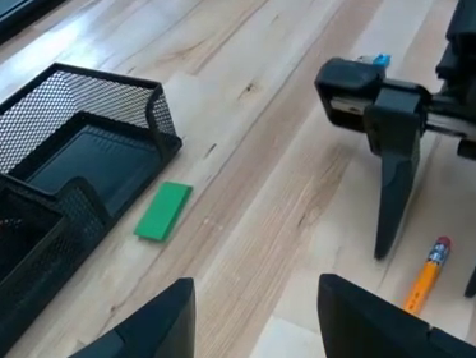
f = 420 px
Input: What side-to-side motion aligns the claw with the orange pencil @ (428, 276)? (Unit: centimetres) Just the number. Count left as positive.
Output: -9.6
Input: Would the orange pencil @ (428, 276) remain out ahead of the end effector after it moves 6.4 cm forward? (Y/N)
Output: Y
